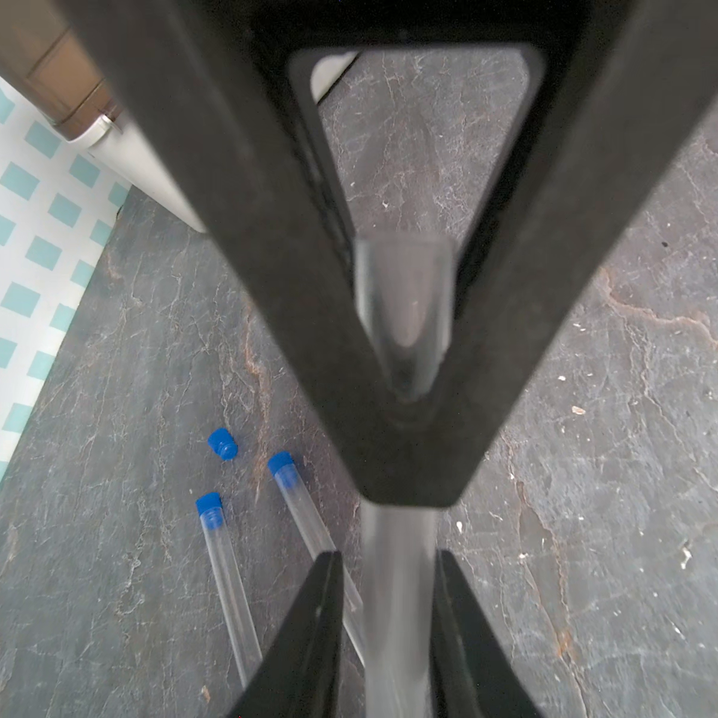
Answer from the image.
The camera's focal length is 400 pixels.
Query: left/right + up/down from the gripper axis to the capped tube located at (229, 591)
Use m. No need to be exact.
Result: For the TCP to aim directly at the capped tube located at (229, 591), the required in-plane correction is 0.10 metres to the left and 0.17 metres down.
Query: Is the fingertip distance to the bright blue stopper located at (209, 503) shorter than 0.1 metres? Yes or no?
Result: no
Query: how far forward must the claw go to be level with the capped tube located at (229, 591)
Use m. No need to be exact.
Result: The remaining forward travel before the fingers are even with the capped tube located at (229, 591) is 0.11 metres.
